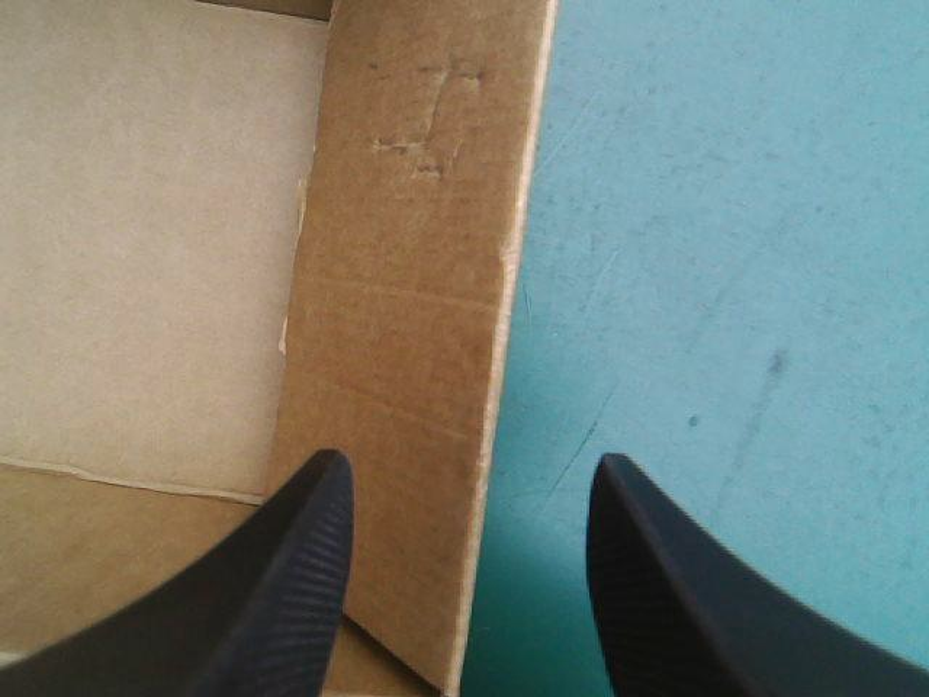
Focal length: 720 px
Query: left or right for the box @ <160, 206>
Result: Should be left.
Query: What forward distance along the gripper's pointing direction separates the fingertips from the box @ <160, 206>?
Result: About 15.4 cm, forward only.
